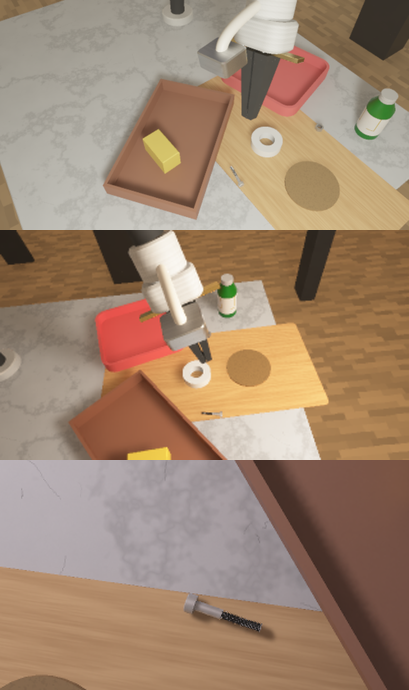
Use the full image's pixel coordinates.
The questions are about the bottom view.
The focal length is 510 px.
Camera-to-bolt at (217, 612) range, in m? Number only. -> 0.286
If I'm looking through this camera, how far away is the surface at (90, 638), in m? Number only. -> 0.303
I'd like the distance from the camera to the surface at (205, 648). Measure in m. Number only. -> 0.296
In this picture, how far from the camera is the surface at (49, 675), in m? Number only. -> 0.307
